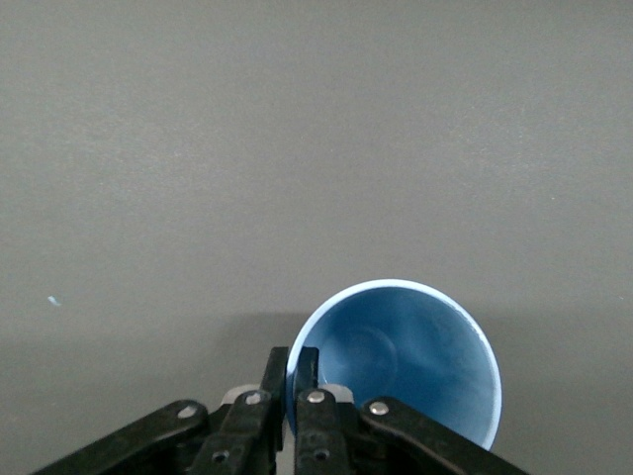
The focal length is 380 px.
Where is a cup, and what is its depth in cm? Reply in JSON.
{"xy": [390, 336], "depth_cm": 20.5}
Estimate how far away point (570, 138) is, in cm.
26.6
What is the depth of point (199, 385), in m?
0.247
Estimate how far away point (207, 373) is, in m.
0.248
